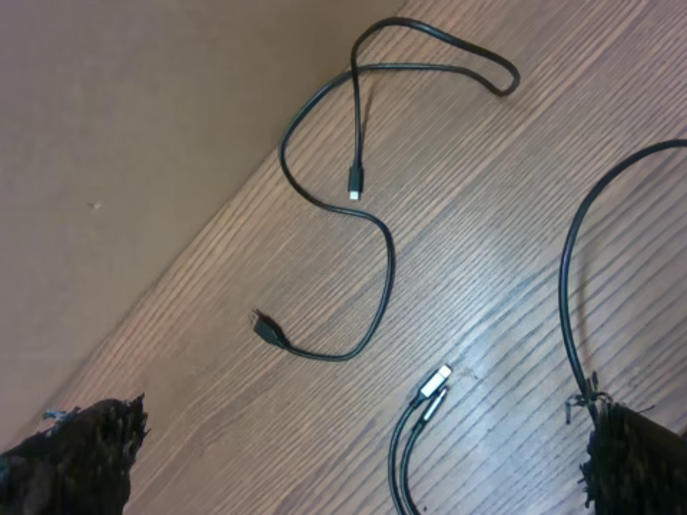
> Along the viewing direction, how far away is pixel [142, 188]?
Depth: 15.9 inches.
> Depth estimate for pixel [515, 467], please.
Pixel [515, 467] sits about 12.7 inches away.
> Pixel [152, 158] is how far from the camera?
That's 15.2 inches.
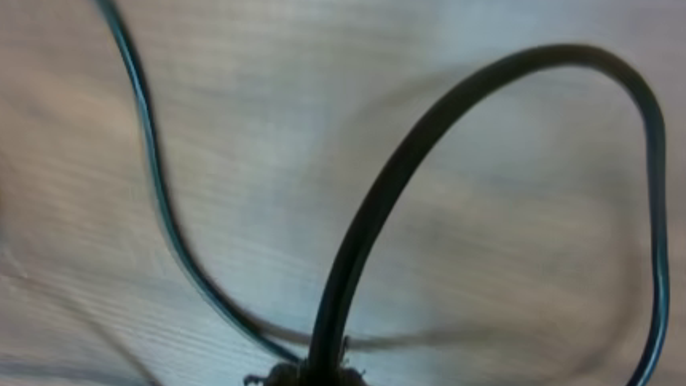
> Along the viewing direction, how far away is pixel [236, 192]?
Depth: 8.4 inches.
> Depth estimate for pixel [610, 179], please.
Pixel [610, 179] sits about 7.9 inches away.
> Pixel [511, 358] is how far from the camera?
That's 8.7 inches.
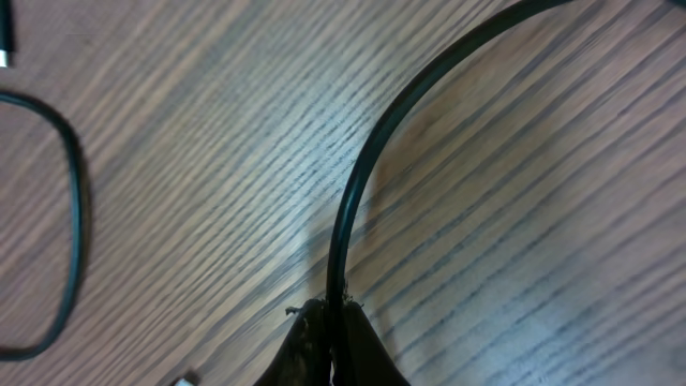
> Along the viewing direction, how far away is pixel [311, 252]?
Depth: 5.6 inches.
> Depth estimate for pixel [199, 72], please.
Pixel [199, 72] sits about 5.6 inches away.
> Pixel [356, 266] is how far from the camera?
That's 5.5 inches.
